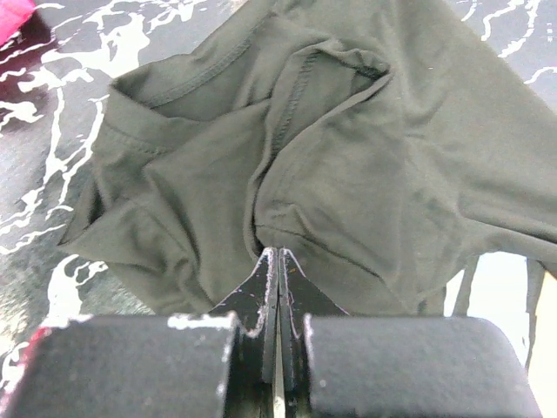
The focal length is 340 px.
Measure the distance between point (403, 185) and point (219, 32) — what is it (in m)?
0.142

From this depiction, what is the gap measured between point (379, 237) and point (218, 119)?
0.341ft

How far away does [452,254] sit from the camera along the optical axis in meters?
0.190

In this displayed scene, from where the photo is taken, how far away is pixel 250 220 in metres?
0.173

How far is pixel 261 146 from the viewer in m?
0.180

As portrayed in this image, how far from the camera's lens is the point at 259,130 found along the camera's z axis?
0.592ft

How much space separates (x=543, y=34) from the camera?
0.246 metres

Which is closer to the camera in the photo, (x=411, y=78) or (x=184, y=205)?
(x=184, y=205)

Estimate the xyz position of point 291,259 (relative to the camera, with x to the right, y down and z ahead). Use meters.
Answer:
(0.004, 0.018, 0.130)

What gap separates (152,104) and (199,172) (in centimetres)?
5.4

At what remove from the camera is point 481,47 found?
8.97 inches

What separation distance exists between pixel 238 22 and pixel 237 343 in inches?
8.43

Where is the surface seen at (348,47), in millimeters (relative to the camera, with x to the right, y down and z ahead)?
(41, -102, 208)

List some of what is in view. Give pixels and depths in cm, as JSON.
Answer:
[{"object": "printed black t-shirt", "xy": [365, 148], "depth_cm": 19.1}]

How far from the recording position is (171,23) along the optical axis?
0.661ft

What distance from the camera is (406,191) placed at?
0.194 m

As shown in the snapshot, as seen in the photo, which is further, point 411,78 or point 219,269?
point 411,78
